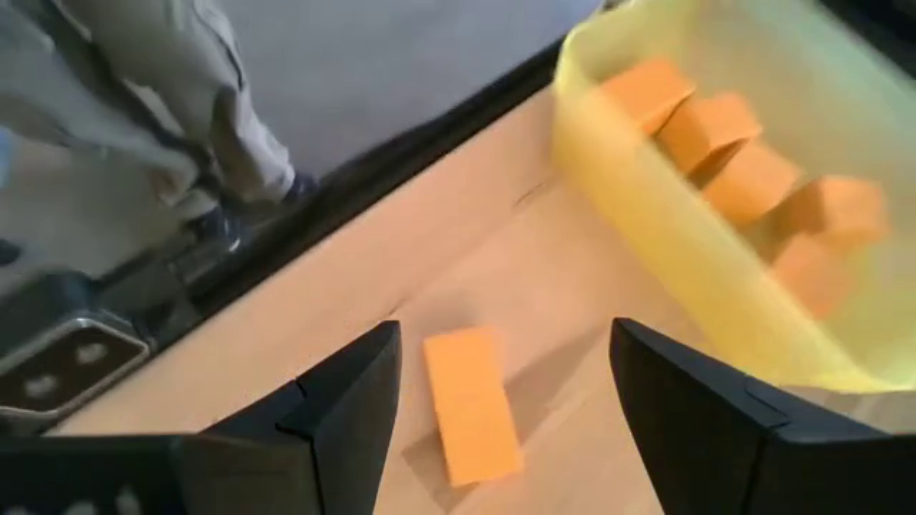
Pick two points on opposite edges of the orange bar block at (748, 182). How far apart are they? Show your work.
Real size ≈ 3.2 cm
Opposite edges: (727, 162), (775, 206)
Size in the image = √((775 − 727)² + (206 − 162)²) = 65 px
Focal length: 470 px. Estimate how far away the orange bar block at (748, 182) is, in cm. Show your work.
Distance = focal length × real size / size in the image = 470 × 3.2 / 65 = 23.1 cm
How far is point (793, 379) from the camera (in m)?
0.188
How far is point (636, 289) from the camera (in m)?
0.240
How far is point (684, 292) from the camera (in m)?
0.218
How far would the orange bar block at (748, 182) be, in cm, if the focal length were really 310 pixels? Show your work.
Distance = focal length × real size / size in the image = 310 × 3.2 / 65 = 15.3 cm
